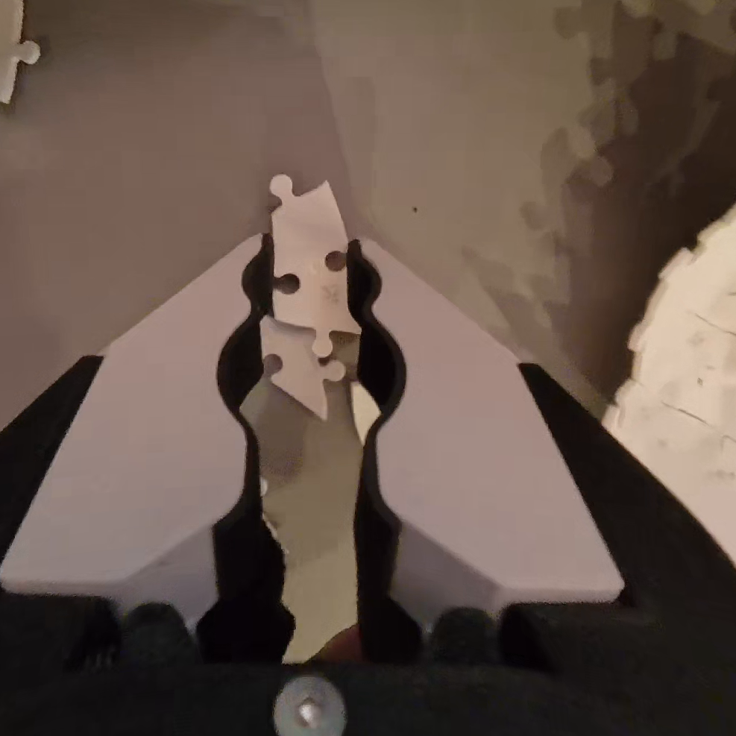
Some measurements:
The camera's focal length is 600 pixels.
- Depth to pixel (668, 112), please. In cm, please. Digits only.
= 15.2
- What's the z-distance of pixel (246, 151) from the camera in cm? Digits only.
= 15.2
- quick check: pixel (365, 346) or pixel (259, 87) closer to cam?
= pixel (365, 346)
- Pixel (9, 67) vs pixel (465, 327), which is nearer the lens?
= pixel (465, 327)
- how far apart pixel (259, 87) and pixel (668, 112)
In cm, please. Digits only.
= 10.3
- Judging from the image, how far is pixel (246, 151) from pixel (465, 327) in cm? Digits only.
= 8.5
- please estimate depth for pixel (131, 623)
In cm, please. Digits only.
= 6.0
